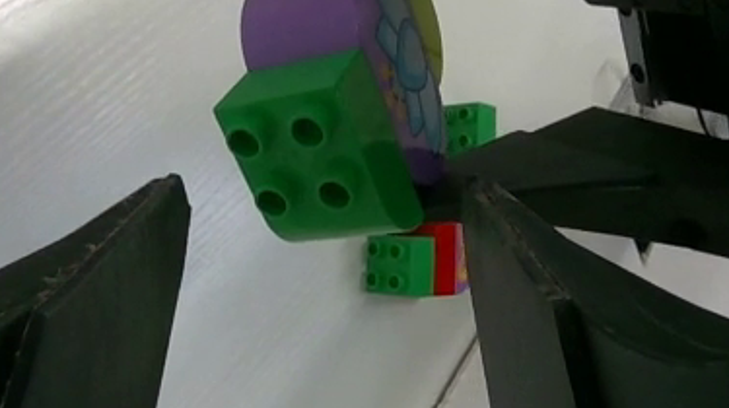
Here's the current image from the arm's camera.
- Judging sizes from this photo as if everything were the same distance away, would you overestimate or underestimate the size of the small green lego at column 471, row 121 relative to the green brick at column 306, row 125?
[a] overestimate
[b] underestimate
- [b] underestimate
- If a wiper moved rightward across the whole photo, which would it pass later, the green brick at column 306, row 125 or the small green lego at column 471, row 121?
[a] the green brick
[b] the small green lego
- [b] the small green lego
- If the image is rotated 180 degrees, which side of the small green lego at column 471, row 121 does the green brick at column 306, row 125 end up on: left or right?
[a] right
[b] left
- [a] right
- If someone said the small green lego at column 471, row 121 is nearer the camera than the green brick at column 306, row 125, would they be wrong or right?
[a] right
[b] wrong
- [b] wrong
